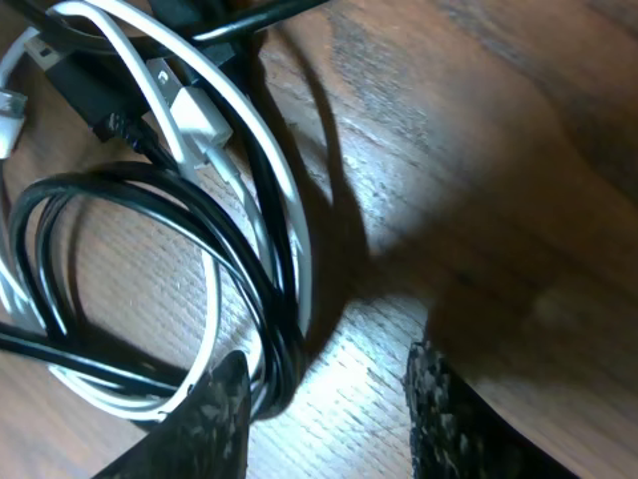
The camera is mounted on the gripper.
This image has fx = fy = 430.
<question>What three-part shift, in the hand's frame, reaches the white connector at (0, 119) in meters? Use a full sentence.</question>
<answer>From the current fingertip position, the white connector at (0, 119) is reached by moving 0.091 m to the left, 0.051 m up and 0.053 m forward.</answer>
